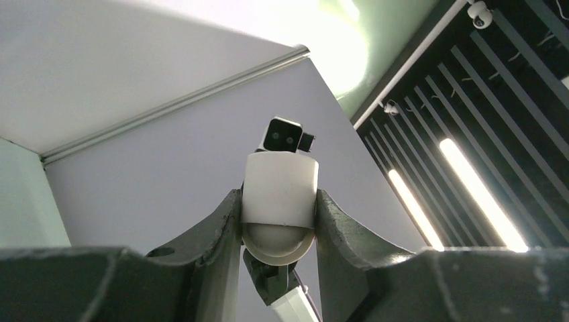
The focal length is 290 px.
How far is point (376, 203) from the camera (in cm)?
97.5
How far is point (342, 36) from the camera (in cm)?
157.4
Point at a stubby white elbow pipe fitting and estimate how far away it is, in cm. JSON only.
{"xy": [281, 172], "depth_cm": 13.4}
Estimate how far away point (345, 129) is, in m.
1.042
